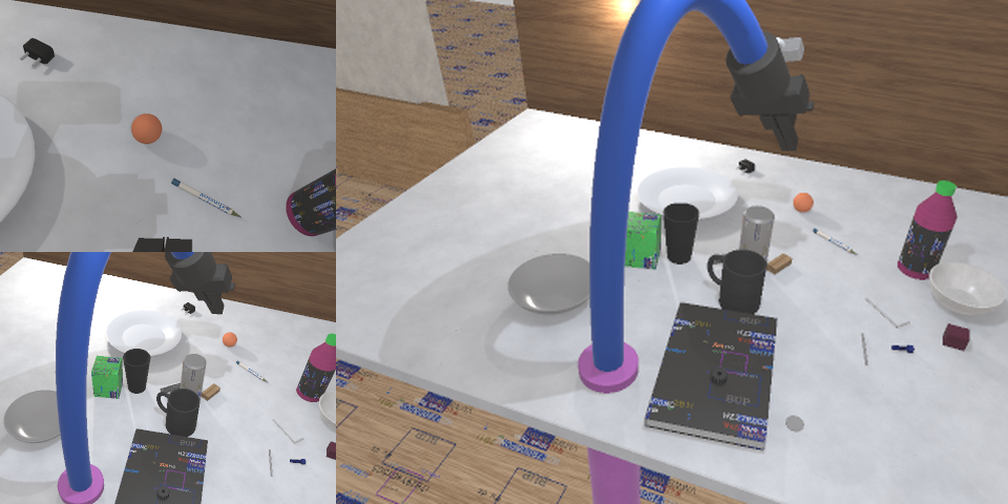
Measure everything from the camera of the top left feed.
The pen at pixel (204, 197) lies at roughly 39.6 cm from the camera.
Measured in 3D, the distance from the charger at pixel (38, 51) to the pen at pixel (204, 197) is 31.3 cm.
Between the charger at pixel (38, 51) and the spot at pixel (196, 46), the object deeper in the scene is the spot at pixel (196, 46).
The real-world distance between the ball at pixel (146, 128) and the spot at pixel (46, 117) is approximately 13.9 cm.
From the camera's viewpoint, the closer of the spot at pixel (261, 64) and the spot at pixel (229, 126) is the spot at pixel (229, 126).
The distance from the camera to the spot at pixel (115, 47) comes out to 50.8 cm.
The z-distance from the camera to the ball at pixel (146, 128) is 39.5 cm.
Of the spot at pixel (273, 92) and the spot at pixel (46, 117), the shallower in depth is the spot at pixel (46, 117).
